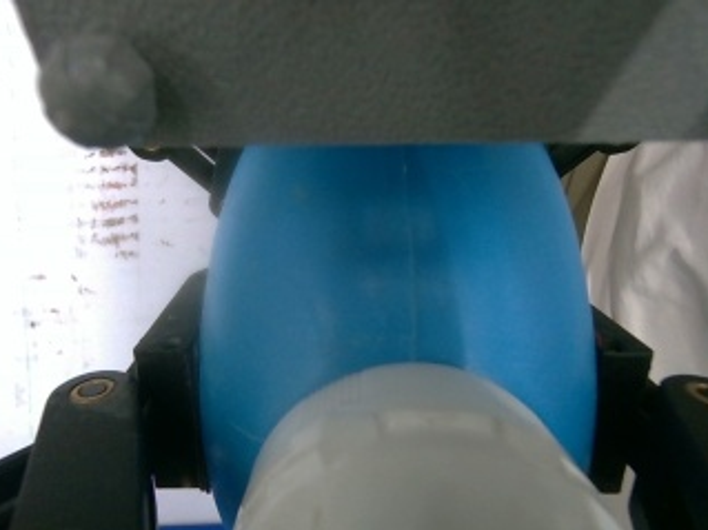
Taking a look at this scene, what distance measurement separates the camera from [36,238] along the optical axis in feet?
0.978

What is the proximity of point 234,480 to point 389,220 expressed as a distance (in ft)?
0.150

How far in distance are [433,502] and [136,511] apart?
0.102ft

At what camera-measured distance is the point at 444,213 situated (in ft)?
0.226

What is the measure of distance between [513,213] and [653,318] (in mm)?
378

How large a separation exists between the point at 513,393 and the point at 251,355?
37mm

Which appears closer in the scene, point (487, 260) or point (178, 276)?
point (487, 260)

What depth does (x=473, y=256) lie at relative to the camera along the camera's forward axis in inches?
2.72

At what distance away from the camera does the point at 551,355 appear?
73 millimetres

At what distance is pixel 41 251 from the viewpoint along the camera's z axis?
0.981ft

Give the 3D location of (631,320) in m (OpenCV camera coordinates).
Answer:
(0.218, 0.044, 0.394)

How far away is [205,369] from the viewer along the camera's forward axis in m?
0.075

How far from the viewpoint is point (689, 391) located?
0.072 meters

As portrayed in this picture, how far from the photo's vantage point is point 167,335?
77 mm

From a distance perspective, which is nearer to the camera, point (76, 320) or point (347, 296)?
point (347, 296)

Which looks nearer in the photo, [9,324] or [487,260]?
[487,260]

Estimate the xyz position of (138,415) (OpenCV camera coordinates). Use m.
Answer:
(-0.030, 0.021, 0.065)
